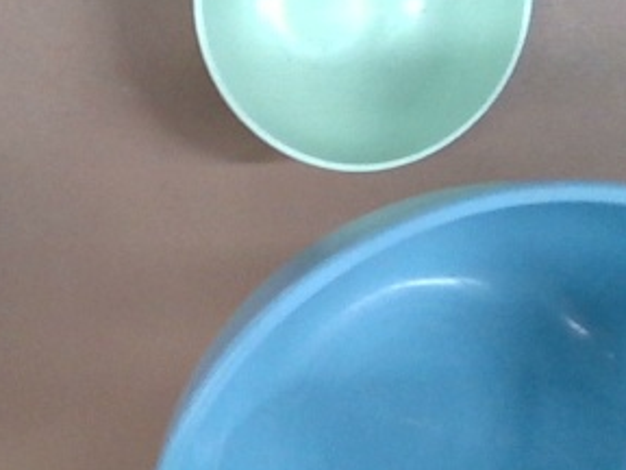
### Point (48, 66) and point (129, 407): distance?
A: 0.966 metres B: 0.298 metres C: 0.166 metres D: 0.537 metres
C

### Report the point-to-point distance between point (485, 320) and point (355, 418).
A: 0.011 metres B: 0.020 metres C: 0.036 metres D: 0.067 metres
C

### Camera-to-point (459, 109) range?
A: 0.642 metres B: 0.358 metres C: 0.200 metres
B

### From this vantage point, how far off is point (48, 66)?
A: 0.184 metres B: 0.358 metres
B

### Out of point (355, 418) and point (122, 1), which one is the farther away?
A: point (122, 1) B: point (355, 418)
A

